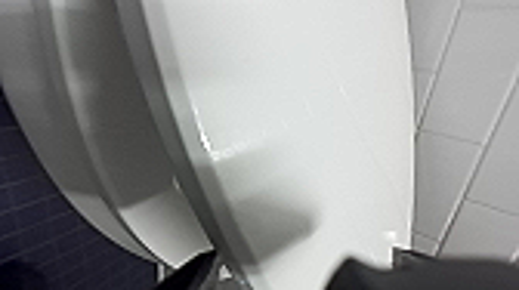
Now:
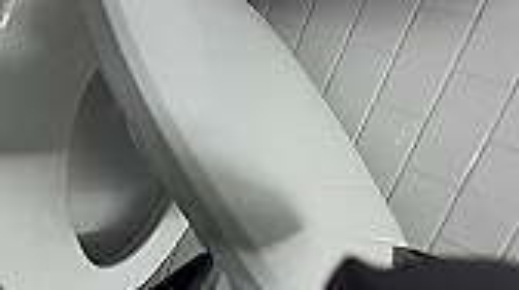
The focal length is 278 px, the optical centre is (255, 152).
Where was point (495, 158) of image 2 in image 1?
out of view
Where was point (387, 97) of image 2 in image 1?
out of view
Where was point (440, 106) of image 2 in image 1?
out of view
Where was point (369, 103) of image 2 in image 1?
out of view
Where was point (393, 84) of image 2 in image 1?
out of view
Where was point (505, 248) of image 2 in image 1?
out of view
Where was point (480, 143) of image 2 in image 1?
out of view
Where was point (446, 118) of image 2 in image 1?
out of view
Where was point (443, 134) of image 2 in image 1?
out of view
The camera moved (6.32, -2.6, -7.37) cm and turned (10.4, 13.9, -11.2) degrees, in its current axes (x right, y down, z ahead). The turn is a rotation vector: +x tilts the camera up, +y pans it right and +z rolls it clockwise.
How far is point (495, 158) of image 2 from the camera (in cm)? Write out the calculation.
Same point in image 1: out of view, so can't triangulate
Depth ≈ 34.4 cm
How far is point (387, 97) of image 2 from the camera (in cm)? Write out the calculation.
Same point in image 1: out of view, so can't triangulate
Depth ≈ 38.3 cm
